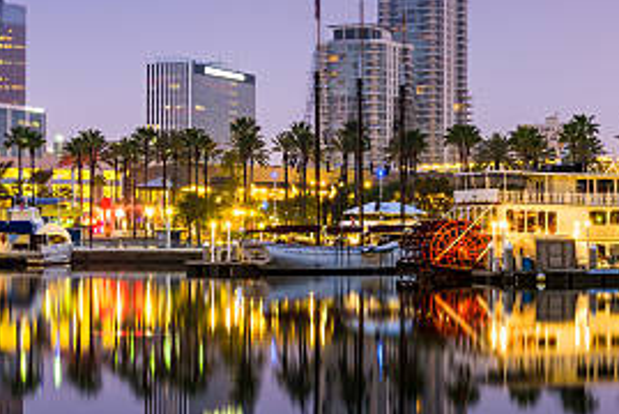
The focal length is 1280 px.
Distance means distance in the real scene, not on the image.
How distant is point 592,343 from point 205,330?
61.0ft

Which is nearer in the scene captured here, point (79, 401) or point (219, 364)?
point (79, 401)

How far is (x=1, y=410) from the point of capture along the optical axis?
40.9 metres

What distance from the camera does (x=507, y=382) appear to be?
1832 inches

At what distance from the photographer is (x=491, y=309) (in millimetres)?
75628

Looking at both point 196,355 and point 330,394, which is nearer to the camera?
point 330,394

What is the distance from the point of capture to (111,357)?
175ft

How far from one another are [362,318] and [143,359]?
815 inches

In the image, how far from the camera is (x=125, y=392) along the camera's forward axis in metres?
45.0

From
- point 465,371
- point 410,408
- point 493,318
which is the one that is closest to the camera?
point 410,408

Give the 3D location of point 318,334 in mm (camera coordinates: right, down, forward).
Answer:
(446, 6097, 61702)

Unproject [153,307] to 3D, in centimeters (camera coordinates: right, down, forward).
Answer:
(-932, 595, 7693)

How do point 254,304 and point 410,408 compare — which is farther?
point 254,304

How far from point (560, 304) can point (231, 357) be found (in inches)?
1221

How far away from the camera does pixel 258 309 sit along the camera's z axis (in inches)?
2981

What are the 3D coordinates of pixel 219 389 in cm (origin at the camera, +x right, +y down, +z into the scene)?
(-315, 642, 4550)

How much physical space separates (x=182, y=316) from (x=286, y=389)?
25753 millimetres

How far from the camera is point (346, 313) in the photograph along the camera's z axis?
73510 millimetres

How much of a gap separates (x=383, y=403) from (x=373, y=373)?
6.35 metres

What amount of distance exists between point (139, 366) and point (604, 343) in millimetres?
20641

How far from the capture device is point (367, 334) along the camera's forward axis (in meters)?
61.6

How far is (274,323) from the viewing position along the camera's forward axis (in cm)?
6737

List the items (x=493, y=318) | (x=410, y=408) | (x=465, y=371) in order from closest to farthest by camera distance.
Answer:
(x=410, y=408) → (x=465, y=371) → (x=493, y=318)
